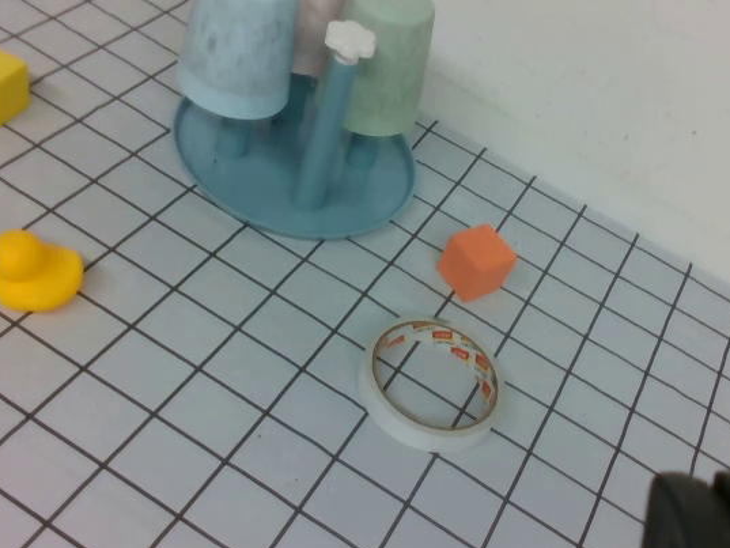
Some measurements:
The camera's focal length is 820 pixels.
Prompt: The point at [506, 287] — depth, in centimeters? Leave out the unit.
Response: 61.2

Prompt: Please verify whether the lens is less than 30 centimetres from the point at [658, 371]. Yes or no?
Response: no

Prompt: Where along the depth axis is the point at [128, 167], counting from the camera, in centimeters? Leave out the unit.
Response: 58.1

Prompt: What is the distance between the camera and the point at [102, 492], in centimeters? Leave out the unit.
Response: 42.4

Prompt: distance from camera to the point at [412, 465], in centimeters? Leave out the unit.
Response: 48.6

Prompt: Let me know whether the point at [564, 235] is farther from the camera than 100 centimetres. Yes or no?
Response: no

